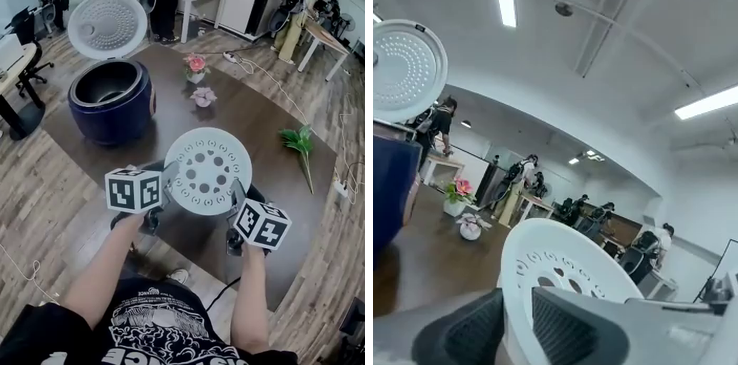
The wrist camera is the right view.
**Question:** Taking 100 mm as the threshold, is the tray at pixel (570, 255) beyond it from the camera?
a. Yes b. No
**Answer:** a

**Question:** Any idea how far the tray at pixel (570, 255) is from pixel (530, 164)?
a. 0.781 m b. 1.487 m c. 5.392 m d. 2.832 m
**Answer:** d

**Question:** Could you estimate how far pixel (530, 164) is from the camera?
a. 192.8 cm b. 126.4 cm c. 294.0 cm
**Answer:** c

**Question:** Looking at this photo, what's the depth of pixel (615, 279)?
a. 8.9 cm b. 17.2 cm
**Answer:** b

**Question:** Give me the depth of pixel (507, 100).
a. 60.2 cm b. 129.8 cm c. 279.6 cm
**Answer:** c

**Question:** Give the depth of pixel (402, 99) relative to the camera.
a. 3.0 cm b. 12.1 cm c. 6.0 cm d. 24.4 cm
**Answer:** d

